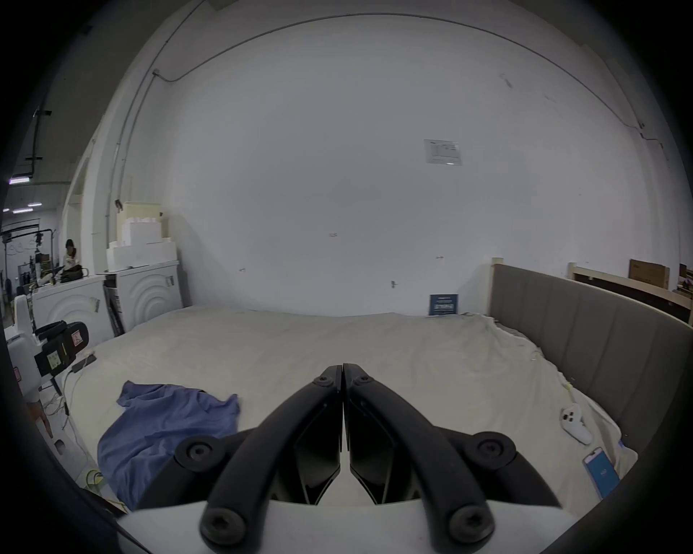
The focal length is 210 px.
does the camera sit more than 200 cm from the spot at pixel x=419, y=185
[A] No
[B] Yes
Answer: A
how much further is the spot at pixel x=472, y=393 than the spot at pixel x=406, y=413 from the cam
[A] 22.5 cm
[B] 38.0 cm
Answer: B
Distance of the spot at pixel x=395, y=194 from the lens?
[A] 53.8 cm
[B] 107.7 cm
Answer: B
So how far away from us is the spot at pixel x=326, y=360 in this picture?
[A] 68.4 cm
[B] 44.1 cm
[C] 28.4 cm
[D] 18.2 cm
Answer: A
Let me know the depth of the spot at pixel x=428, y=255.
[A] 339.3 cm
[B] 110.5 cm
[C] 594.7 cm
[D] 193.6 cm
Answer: B
